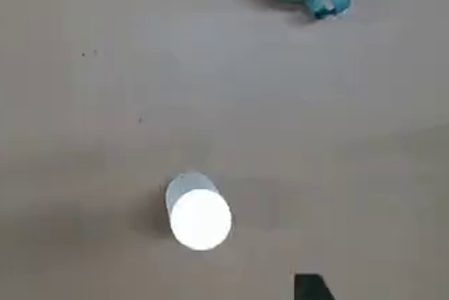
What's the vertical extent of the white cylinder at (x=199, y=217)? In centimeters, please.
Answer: Its top is 13 centimeters up.
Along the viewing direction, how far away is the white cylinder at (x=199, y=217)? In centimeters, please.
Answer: Roughly 49 centimeters from the viewpoint.
